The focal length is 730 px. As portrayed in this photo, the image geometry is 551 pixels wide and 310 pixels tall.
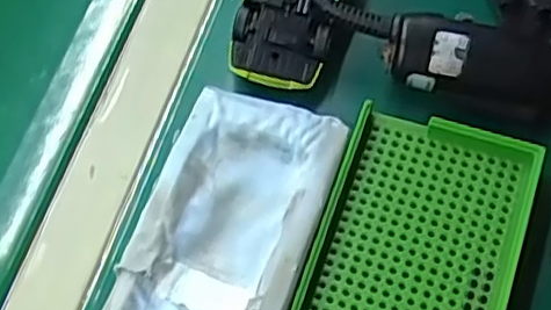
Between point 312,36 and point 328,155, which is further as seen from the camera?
point 312,36

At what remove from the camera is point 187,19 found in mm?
452

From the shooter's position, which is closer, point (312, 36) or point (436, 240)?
point (436, 240)

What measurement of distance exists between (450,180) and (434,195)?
0.012m

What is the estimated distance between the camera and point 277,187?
1.209 feet

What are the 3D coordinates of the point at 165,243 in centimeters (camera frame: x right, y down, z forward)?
(-5.4, 4.3, 35.1)

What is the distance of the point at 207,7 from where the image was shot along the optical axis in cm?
45.0

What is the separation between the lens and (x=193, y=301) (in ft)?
1.133

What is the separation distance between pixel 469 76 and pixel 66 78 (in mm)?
232

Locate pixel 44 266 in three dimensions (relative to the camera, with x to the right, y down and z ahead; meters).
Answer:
(-0.122, 0.059, 0.374)

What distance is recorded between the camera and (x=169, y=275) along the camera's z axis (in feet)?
1.153

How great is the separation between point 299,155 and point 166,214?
73 mm

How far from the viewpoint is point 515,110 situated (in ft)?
1.281

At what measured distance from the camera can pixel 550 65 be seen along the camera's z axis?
0.373m

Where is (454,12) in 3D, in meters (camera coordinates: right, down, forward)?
(0.101, -0.081, 0.434)

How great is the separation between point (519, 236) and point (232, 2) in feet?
0.668

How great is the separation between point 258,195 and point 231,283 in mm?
47

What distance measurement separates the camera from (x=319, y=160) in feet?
1.197

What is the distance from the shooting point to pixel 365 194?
37.4 centimetres

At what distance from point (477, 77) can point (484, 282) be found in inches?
4.06
